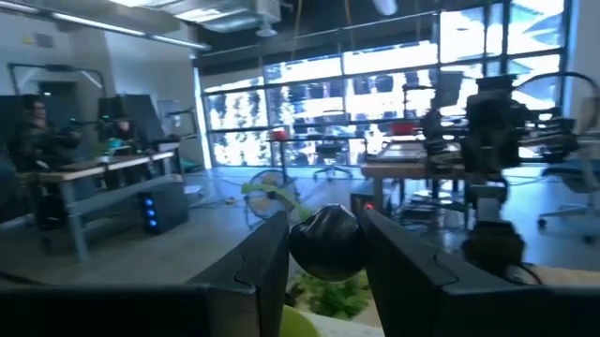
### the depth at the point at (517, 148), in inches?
approx. 16.8 in

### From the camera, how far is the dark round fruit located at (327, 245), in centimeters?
approx. 9.2 cm

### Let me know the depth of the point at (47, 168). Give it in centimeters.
approx. 285.2 cm

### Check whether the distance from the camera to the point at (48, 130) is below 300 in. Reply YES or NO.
YES

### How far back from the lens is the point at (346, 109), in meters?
approx. 4.490 m

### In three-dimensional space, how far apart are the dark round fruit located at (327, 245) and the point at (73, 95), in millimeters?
approx. 4799 mm

